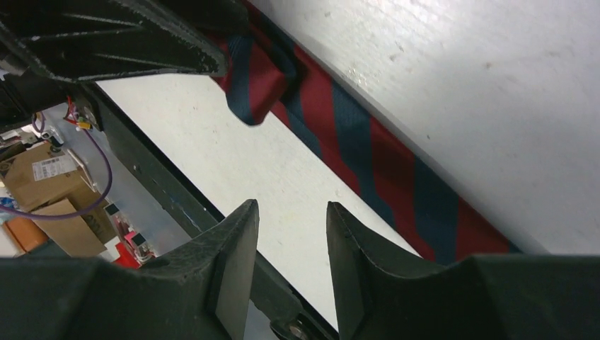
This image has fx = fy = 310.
Of pixel (384, 173) and pixel (88, 197), the one sitting further away is pixel (88, 197).
Looking through the camera, pixel (49, 154) is about 992 mm away.
Along the optical axis, pixel (368, 58) is offset behind pixel (64, 276) by 106 mm.
